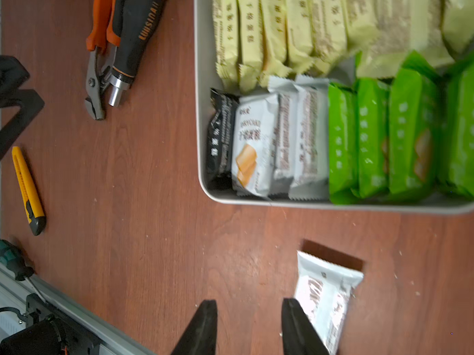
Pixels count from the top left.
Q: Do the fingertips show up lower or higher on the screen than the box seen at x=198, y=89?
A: Lower
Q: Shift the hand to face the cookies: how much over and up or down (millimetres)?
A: 58 mm right, then 50 mm up
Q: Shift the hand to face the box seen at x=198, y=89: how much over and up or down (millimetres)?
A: 48 mm left, then 70 mm up
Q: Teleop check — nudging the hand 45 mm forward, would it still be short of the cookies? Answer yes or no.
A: Yes
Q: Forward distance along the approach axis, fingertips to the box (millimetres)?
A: 142 mm
